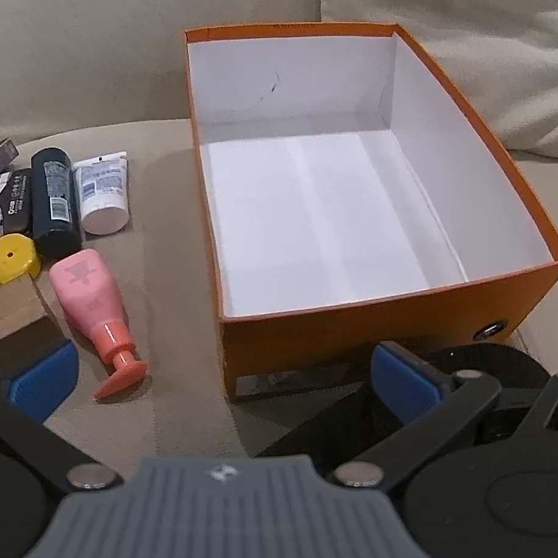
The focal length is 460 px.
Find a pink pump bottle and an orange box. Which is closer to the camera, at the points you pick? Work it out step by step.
Pink pump bottle: at (87, 291), depth ≈ 28.9 cm
Orange box: at (367, 211), depth ≈ 38.3 cm
Depths: 28.9 < 38.3
Closer: pink pump bottle
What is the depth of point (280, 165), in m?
0.425
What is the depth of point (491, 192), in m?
0.289
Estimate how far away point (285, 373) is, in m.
0.249
